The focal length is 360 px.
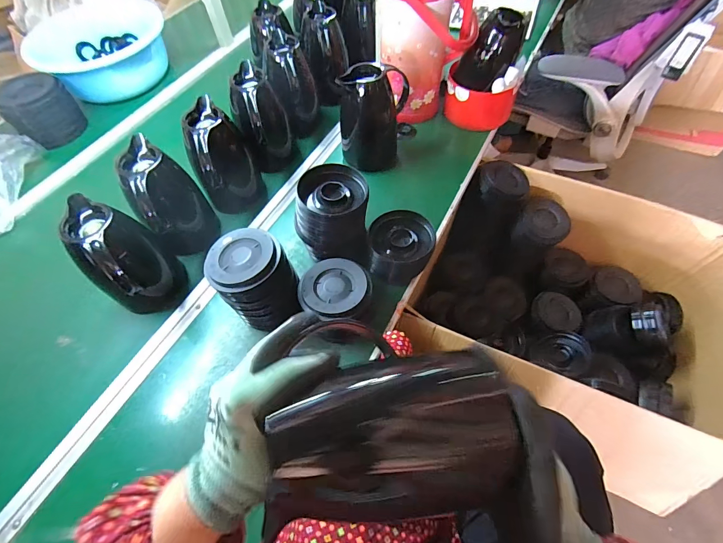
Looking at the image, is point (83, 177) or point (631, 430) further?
point (83, 177)

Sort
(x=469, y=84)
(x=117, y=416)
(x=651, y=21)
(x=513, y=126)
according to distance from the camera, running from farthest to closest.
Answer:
1. (x=513, y=126)
2. (x=651, y=21)
3. (x=469, y=84)
4. (x=117, y=416)

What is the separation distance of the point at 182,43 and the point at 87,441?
1.131m

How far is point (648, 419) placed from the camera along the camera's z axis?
22.62 inches

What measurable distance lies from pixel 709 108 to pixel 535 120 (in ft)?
3.332

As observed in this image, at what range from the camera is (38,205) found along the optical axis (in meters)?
0.818

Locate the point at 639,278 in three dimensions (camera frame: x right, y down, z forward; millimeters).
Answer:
(745, 18, 950)

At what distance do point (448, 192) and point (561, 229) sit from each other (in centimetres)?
29.7

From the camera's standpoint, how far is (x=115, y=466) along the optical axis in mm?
559

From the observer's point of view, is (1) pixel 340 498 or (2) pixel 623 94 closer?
(1) pixel 340 498

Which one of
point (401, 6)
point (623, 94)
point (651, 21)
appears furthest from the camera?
point (623, 94)

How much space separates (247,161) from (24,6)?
1.518 meters

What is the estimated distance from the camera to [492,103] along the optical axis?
2.805ft

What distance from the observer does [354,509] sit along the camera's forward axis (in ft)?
0.992

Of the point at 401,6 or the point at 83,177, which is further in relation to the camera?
the point at 83,177

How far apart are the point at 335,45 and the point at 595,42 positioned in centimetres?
85.7

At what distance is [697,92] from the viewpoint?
163.2 cm

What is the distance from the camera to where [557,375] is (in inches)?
23.50

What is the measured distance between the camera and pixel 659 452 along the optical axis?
0.591 m

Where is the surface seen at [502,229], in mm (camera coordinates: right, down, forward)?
(358, -107, 901)

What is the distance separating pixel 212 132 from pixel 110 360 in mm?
455

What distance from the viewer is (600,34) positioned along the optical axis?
3.644 feet

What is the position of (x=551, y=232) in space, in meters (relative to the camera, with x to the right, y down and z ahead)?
(0.458, -0.093, 0.855)
